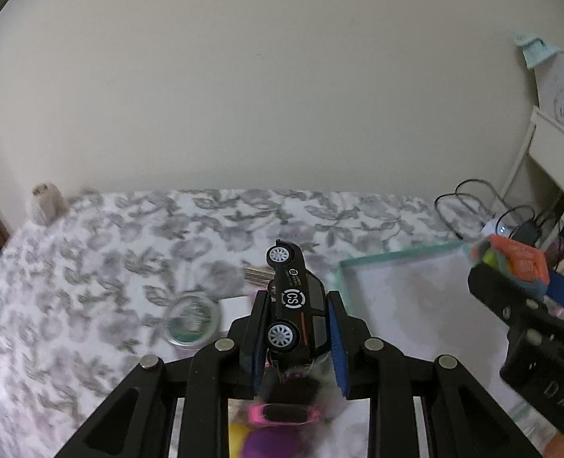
Could you estimate how far the point at x=471, y=78 is from the camera? Tell me briefly.
Answer:
Estimated at 30.5 cm.
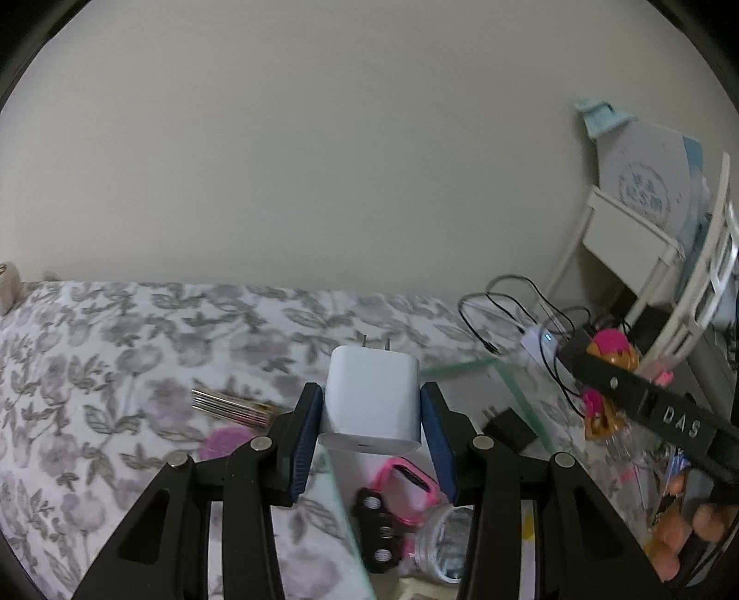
Could you estimate how far the point at x=590, y=358 is from the camera? Tell me briefly.
Answer:
Estimated at 13.6 cm.
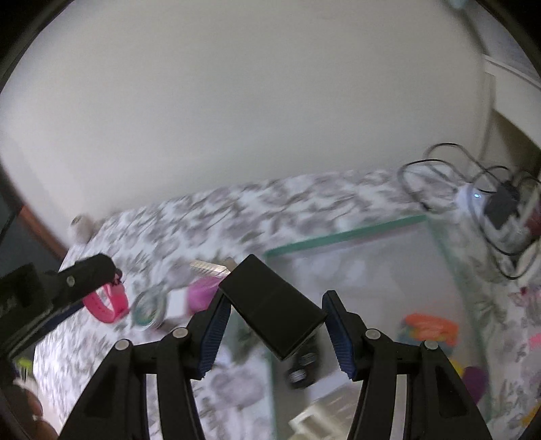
Could you estimate how far the point at x=205, y=327 is from the camera? Tell me briefly.
Answer:
Estimated at 8.2 cm.
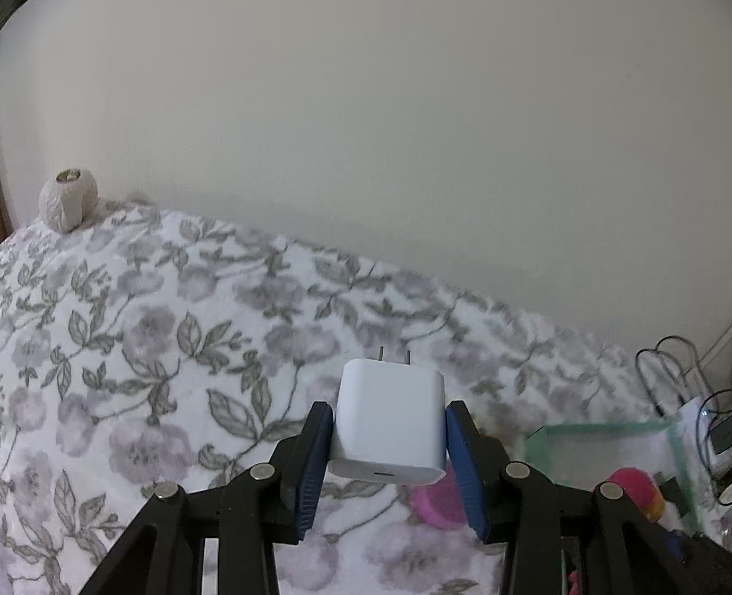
Could you estimate how far the point at x=484, y=563 is from the camera? Tell me briefly.
Answer:
Estimated at 16.3 cm.
